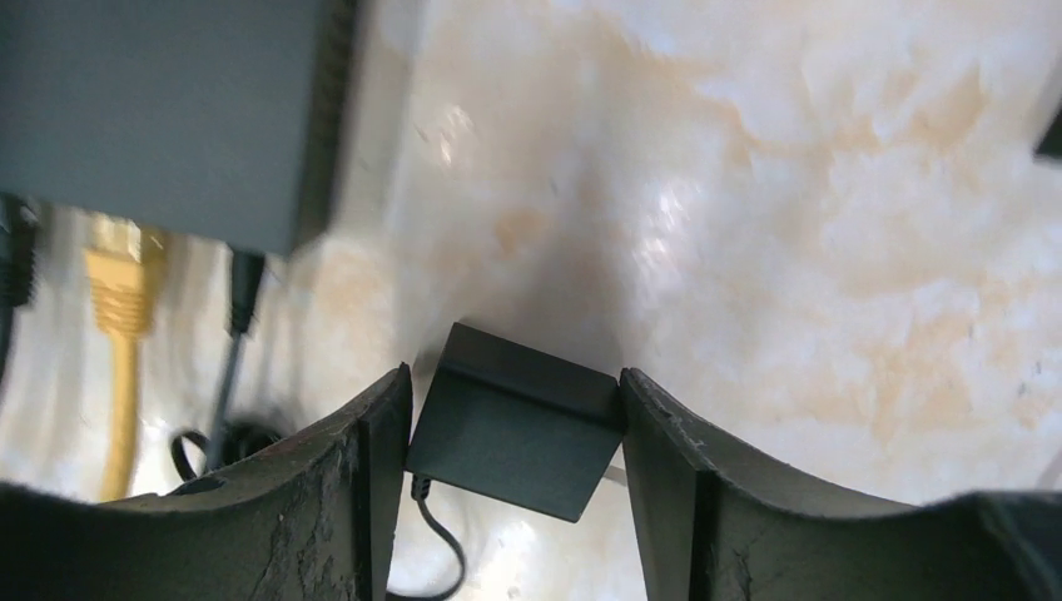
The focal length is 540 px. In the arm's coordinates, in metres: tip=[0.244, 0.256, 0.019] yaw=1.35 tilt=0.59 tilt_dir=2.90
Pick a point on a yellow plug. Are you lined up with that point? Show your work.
Yellow plug: pixel (127, 251)
Going straight down, the gripper lands at: (517, 378)
Error right in the image ≈ -0.092 m
Error up in the image ≈ 0.038 m
Image right, in the arm's axes = (cos(yaw), sin(yaw)) = (cos(1.35), sin(1.35)) = (0.219, 0.976)
Image up, in the arm's axes = (-sin(yaw), cos(yaw)) = (-0.976, 0.219)
Move = error right · image right + error up · image up = -0.092 · (0.219, 0.976) + 0.038 · (-0.976, 0.219) = (-0.057, -0.081) m
Target = tip + move = (0.244, 0.256) + (-0.057, -0.081) = (0.187, 0.175) m
Distance to move = √((-0.057)² + (-0.081)²) = 0.099 m
Lined up (within 0.02 m)? 0.099 ≥ 0.02, so no
